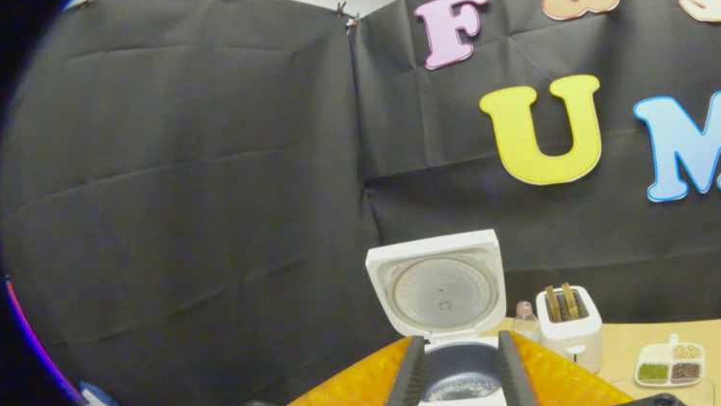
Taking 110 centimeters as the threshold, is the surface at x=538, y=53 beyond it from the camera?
no

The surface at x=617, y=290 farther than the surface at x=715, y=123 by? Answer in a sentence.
Behind the surface at x=715, y=123, at a greater camera distance, sits the surface at x=617, y=290, by 29.9 centimeters.

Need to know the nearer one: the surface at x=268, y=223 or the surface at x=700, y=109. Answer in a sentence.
Depth-wise, of the surface at x=268, y=223 and the surface at x=700, y=109, the nearer is the surface at x=700, y=109.

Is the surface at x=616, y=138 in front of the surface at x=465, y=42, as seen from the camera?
yes

